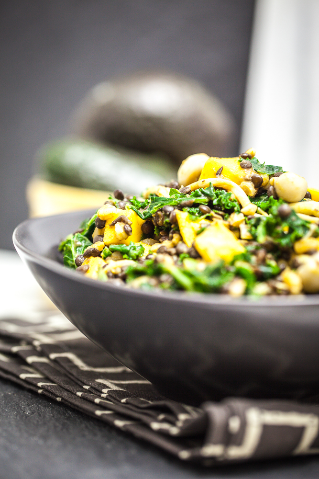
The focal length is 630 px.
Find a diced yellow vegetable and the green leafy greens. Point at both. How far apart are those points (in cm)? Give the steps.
Diced yellow vegetable: pixel (231, 172), depth: about 28.2 cm
Green leafy greens: pixel (195, 196), depth: about 27.3 cm
Gap in the image plane: about 2.0 cm
Depth gap = 28.2 - 27.3 = 0.9 cm
Total distance = sqrt(gap in the image plane^2 + depth gap^2) = sqrt(2.0^2 + 0.9^2) = 2.2 cm
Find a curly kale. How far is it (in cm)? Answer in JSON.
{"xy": [73, 248], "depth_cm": 29.5}
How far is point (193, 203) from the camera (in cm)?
26.9
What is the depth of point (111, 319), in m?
0.23
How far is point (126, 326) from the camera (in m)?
0.23
